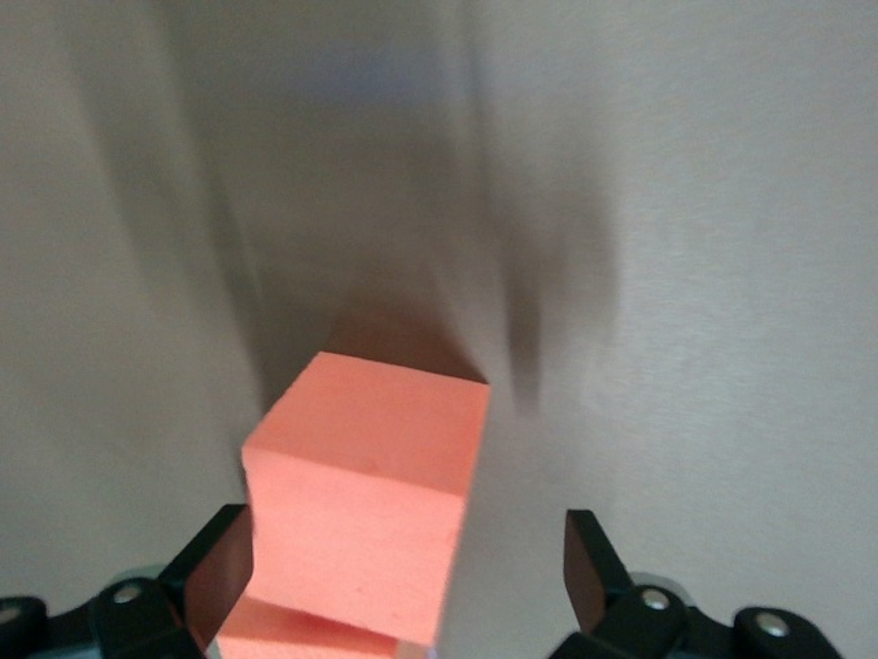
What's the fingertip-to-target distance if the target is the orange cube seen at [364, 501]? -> Roughly 3.5 cm
